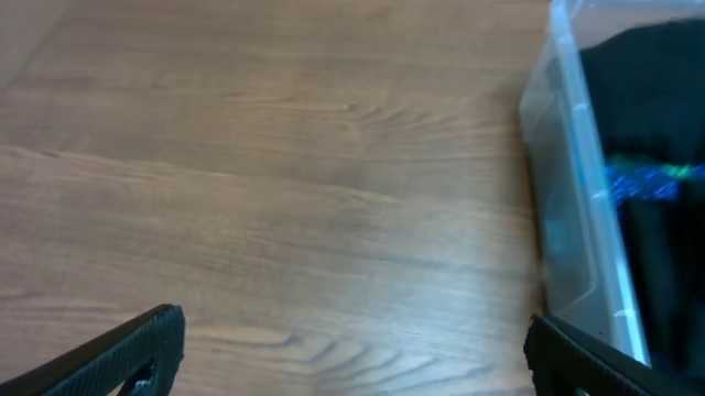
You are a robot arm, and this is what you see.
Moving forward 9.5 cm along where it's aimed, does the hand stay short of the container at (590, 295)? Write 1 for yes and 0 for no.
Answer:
1
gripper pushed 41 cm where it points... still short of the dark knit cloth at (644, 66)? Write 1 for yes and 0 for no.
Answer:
0
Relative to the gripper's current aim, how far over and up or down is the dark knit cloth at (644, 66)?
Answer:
27.0 cm right and 3.8 cm up
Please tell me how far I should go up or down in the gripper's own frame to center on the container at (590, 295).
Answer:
10.2 cm down
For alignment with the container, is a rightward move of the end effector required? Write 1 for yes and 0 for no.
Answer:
1
